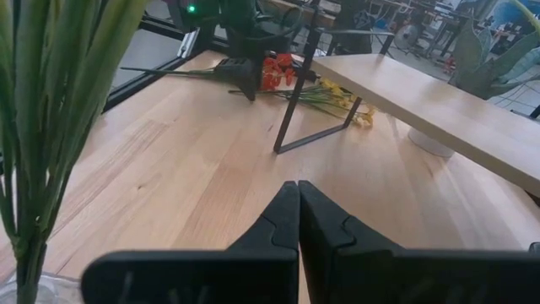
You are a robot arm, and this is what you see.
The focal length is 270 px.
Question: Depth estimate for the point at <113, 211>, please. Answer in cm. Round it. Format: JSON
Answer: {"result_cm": 27}

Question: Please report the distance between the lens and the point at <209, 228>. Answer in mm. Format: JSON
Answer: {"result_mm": 280}

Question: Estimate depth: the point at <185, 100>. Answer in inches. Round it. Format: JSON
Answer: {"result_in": 18}

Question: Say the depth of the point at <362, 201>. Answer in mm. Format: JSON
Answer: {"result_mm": 373}

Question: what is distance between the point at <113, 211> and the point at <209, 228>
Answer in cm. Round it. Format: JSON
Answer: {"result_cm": 9}

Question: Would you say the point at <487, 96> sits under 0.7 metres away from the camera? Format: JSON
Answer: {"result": true}

